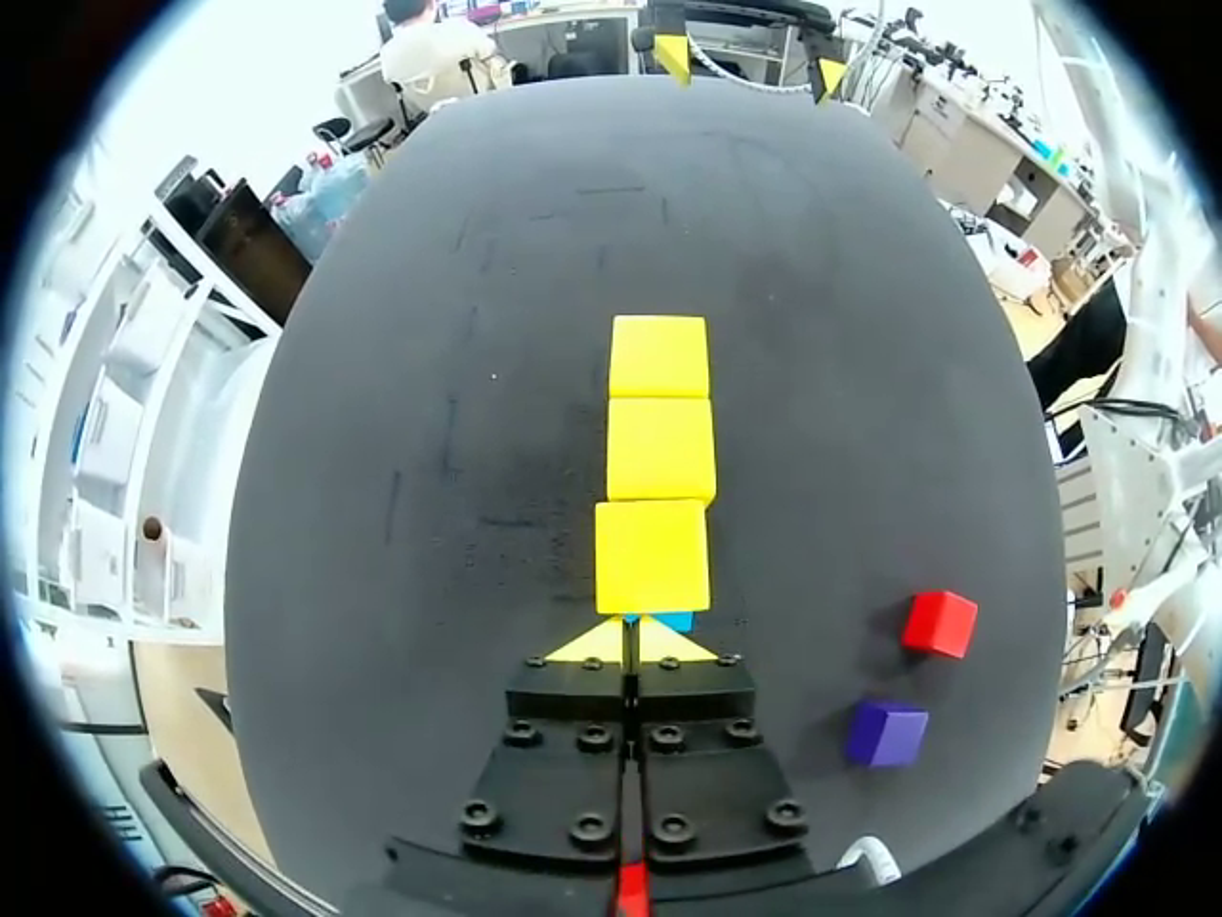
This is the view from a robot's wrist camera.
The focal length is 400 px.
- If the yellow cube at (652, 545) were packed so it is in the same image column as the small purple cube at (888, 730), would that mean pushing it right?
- yes
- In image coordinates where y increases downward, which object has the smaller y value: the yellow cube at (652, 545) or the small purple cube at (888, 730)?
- the yellow cube
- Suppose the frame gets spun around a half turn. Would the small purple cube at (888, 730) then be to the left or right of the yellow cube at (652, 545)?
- left
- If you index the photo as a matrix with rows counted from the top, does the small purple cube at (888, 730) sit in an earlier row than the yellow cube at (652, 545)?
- no
